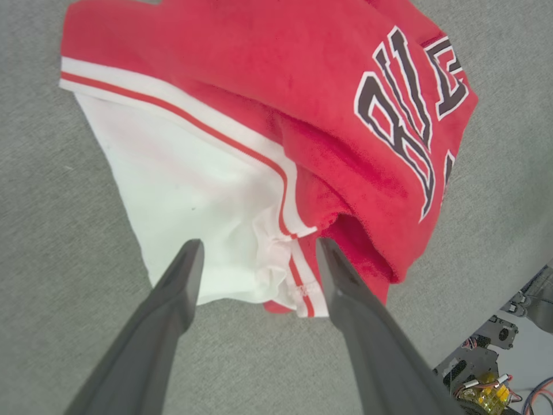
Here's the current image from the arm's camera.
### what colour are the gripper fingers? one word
Grey

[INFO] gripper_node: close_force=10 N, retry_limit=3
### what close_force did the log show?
10 N

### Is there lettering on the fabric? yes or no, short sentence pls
Yes, there is large outlined lettering on the fabric.

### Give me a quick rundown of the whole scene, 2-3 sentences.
A crumpled red and white garment with striped trim and large outlined lettering lies on a flat grey surface. Two gripper fingers reach in from the bottom of the view. Some metal hardware and wiring show in the bottom right corner.

### I want to know how far the garment at 300,87 is from the camera. Report lengths in m.
Its depth is about 0.126 m.

### Need to know if the point at 330,347 is further from the camera than the point at 297,254. (Y/N)
Y

